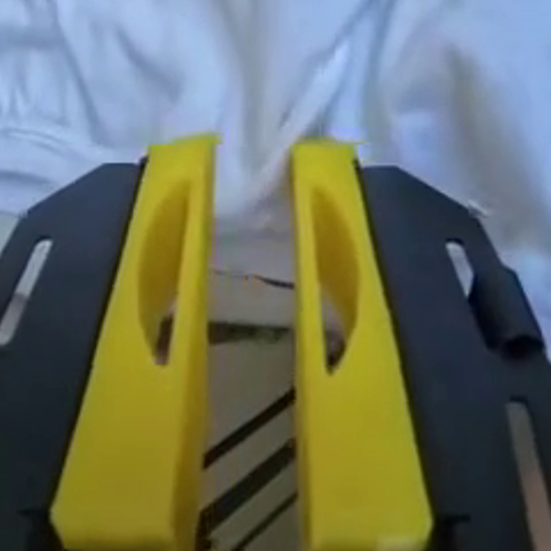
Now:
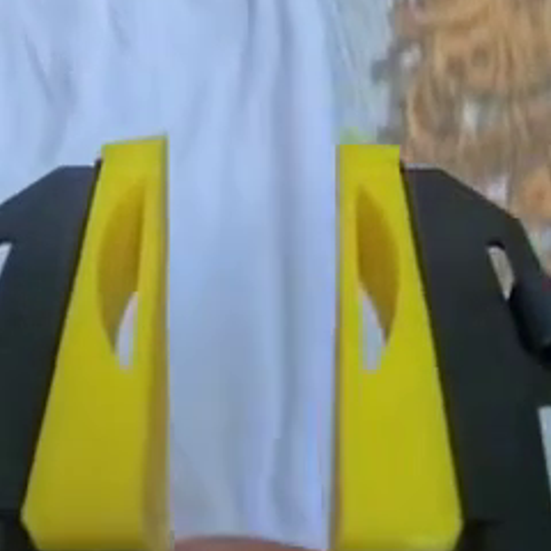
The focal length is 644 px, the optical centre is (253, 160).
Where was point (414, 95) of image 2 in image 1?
out of view
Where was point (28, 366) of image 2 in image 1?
on the gripper
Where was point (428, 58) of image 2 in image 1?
out of view
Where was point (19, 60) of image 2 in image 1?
out of view
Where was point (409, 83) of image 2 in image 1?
out of view
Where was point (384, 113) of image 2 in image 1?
out of view
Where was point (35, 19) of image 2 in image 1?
out of view
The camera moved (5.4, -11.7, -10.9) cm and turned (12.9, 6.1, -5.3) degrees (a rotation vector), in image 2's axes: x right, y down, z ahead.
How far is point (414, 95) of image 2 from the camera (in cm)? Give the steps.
In image 1: out of view, so can't triangulate
Depth by eye ≈ 23.0 cm
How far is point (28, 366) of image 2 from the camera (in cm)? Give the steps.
In image 1: it moves with the camera, so can't triangulate
Depth by eye ≈ 7.5 cm
